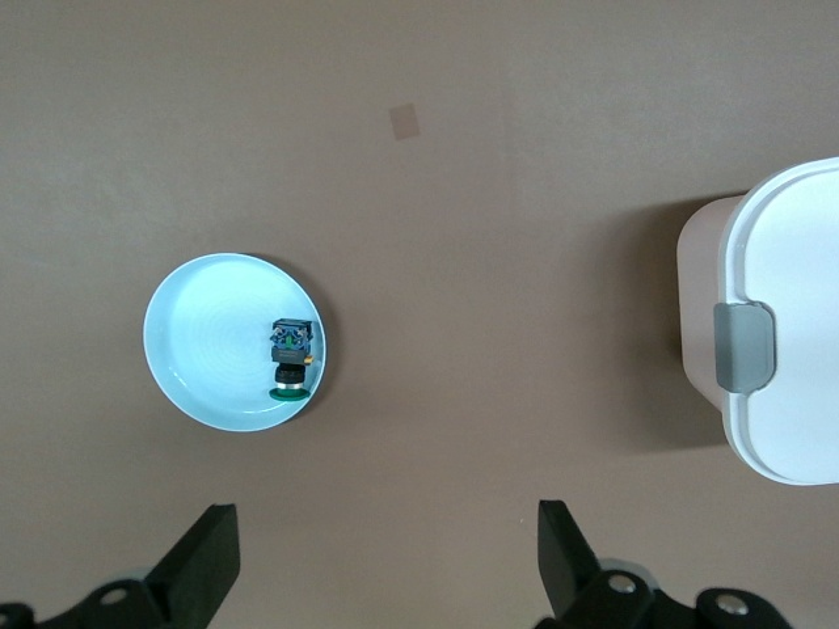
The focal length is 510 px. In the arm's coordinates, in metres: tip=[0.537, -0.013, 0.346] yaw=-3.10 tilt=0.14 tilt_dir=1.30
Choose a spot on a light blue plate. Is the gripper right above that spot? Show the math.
Light blue plate: pixel (211, 313)
Where the gripper would land: (428, 304)
Gap right in the picture ≈ -0.222 m
Gap up in the picture ≈ -0.007 m
Picture right, in the arm's axes = (cos(yaw), sin(yaw)) = (cos(-3.10), sin(-3.10)) = (-0.999, -0.042)
Picture up, in the arm's axes = (-sin(yaw), cos(yaw)) = (0.042, -0.999)
Move = gap right * picture right + gap up * picture up = -0.222 * (-0.999, -0.042) + (-0.007) * (0.042, -0.999) = (0.221, 0.016) m
Goal = tip + move = (0.537, -0.013) + (0.221, 0.016) = (0.758, 0.003) m
Length of the move = sqrt(0.221^2 + 0.016^2) = 0.222 m
Lined up (within 0.02 m)? 0.222 >= 0.02, so no
